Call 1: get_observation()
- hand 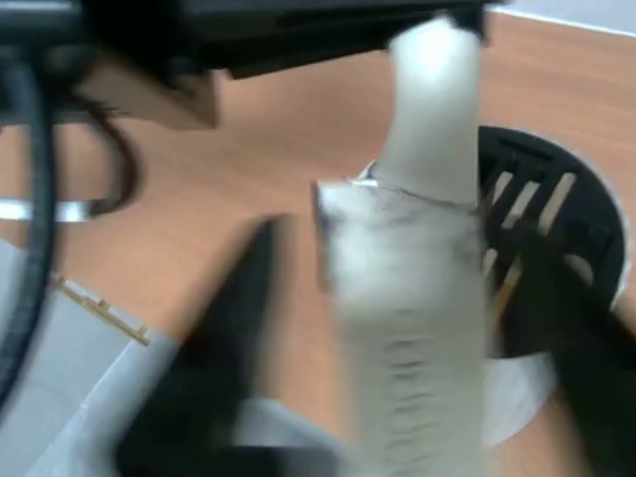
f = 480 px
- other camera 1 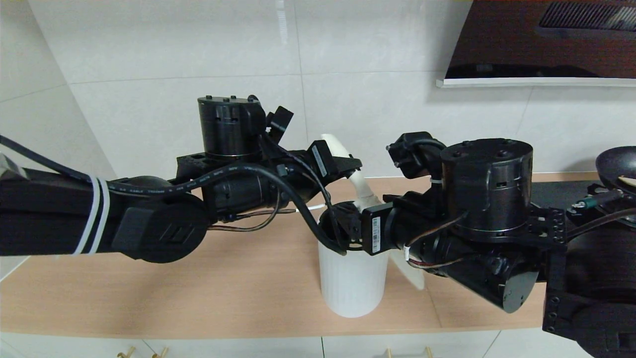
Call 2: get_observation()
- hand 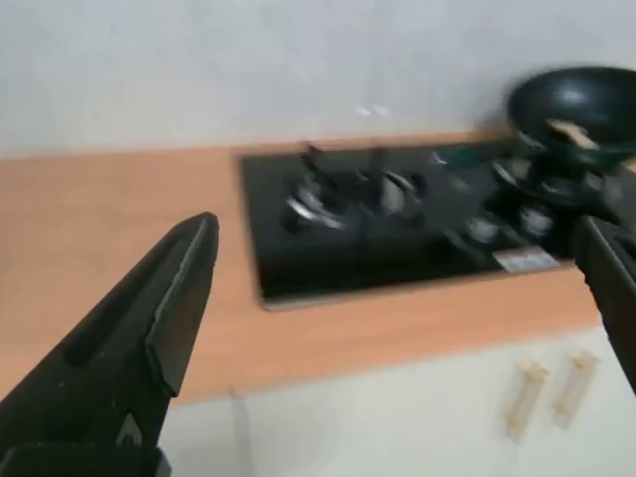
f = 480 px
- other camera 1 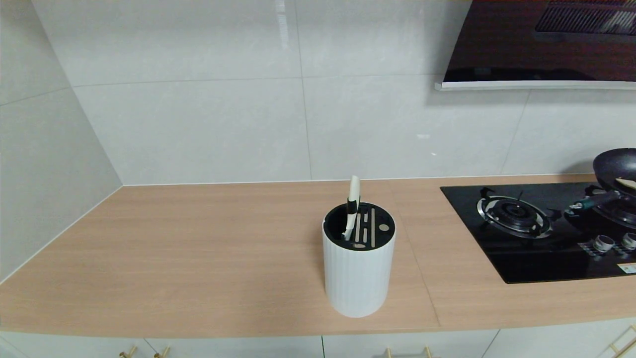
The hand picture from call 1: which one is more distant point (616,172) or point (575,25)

Point (575,25)

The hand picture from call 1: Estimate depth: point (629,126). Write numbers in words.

Twenty inches

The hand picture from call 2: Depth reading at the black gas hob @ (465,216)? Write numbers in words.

Twenty-eight inches

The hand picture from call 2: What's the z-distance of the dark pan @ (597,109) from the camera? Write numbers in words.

Thirty-two inches

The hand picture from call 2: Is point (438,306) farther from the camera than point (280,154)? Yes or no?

No

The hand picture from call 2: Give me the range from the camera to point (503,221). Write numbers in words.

Twenty-eight inches

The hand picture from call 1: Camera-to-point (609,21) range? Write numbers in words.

Twenty-two inches

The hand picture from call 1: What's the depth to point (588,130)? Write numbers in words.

Twenty-one inches

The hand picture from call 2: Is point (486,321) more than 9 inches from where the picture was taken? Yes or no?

Yes

